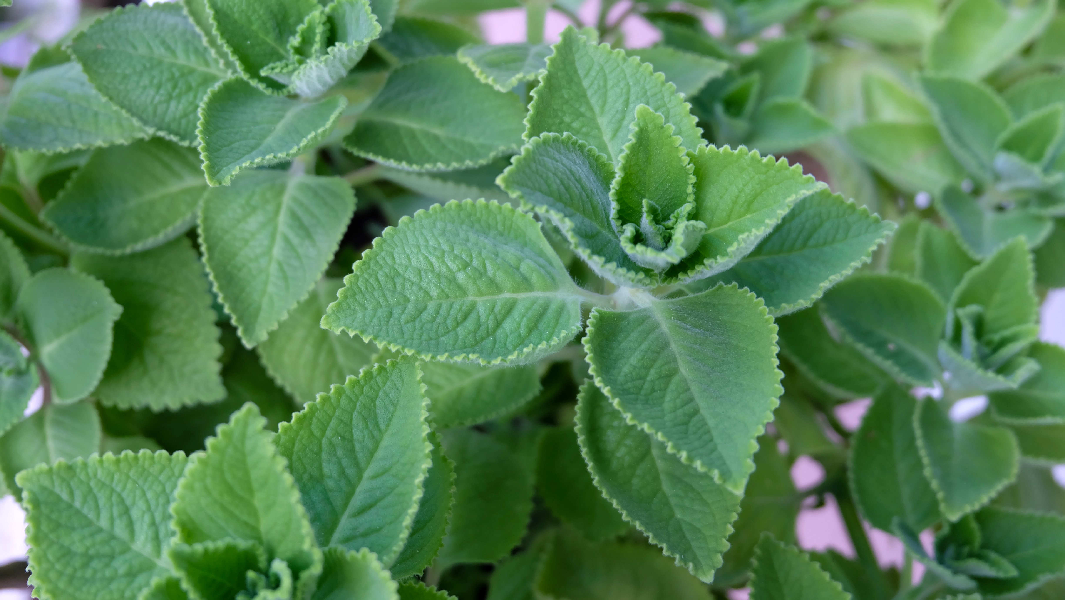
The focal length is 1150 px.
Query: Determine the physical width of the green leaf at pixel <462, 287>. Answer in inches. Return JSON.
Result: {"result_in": 1.5}
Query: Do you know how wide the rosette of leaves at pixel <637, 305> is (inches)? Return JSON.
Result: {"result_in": 4.5}
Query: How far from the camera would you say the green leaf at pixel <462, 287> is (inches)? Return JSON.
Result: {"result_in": 10.6}
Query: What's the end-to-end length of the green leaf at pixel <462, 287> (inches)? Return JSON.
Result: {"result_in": 2.2}
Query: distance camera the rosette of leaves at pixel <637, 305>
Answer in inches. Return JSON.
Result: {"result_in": 11.4}
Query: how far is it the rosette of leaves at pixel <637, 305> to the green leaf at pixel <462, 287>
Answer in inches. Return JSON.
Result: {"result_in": 1.9}
